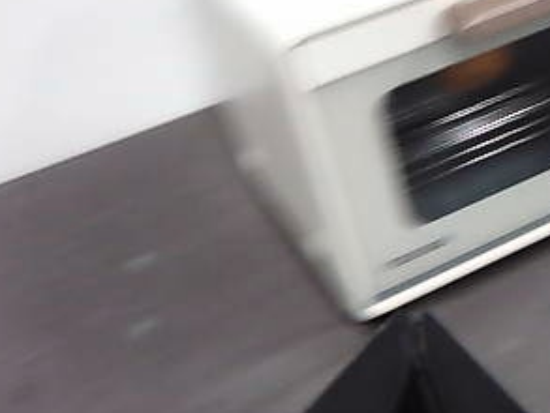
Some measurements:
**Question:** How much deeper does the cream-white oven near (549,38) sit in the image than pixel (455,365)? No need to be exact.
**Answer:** 0.32 metres

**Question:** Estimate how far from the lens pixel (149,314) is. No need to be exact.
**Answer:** 0.58 metres

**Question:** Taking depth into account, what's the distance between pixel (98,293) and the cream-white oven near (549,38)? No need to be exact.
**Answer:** 0.35 metres

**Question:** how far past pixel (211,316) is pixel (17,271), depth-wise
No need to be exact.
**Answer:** 0.10 metres

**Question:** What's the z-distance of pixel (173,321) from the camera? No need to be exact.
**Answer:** 0.57 metres

